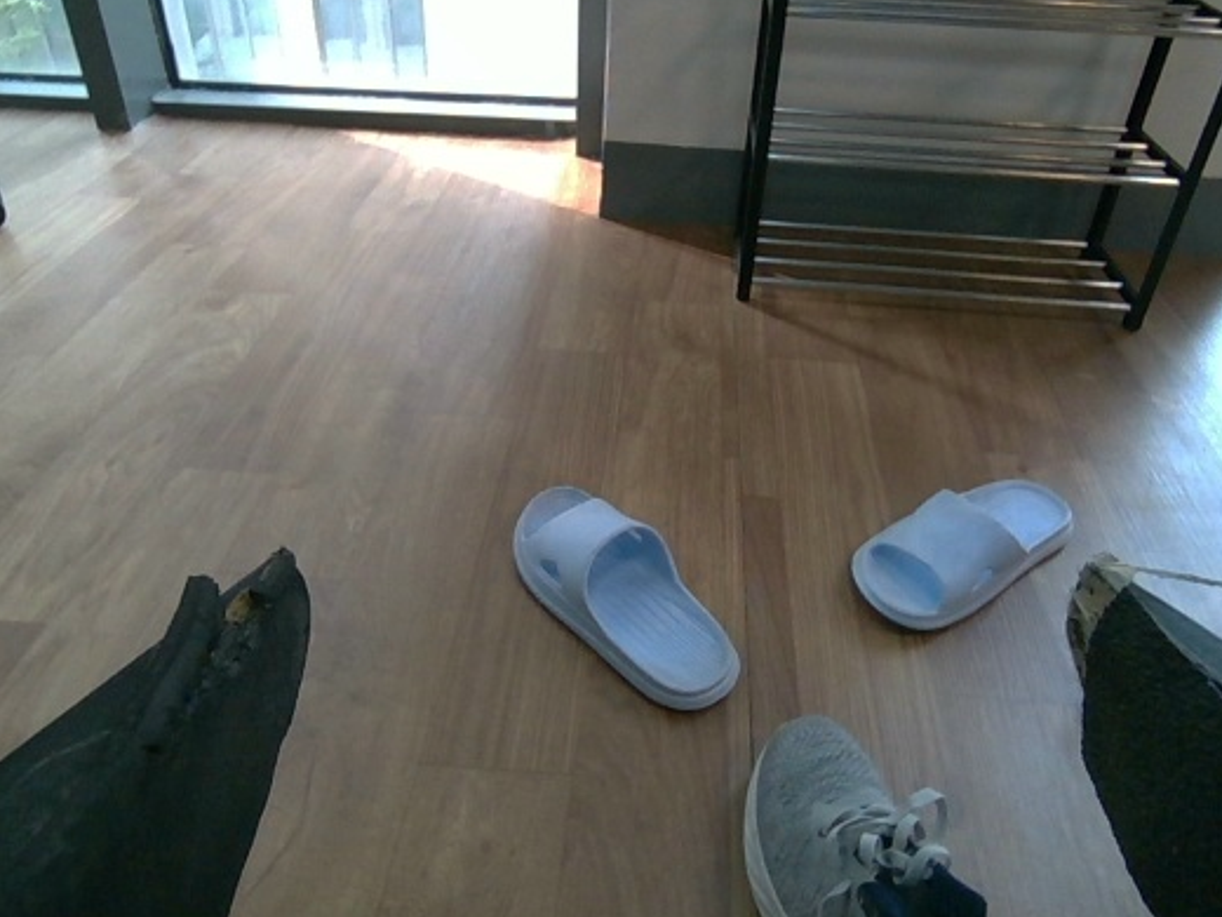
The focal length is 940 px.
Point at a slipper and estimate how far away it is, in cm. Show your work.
Position in the image: (600, 570)
Endpoints: (588, 642), (669, 551)
Apparent size = √((669 - 588)² + (642 - 551)²) = 122 px
Real size ≈ 9.7 cm
Distance = focal length · real size / apparent size = 940 · 9.7 / 122 = 74.7 cm
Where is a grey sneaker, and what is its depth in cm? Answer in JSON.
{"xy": [823, 824], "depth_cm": 52.8}
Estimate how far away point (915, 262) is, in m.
1.28
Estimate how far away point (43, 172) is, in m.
1.52
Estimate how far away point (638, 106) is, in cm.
126.7
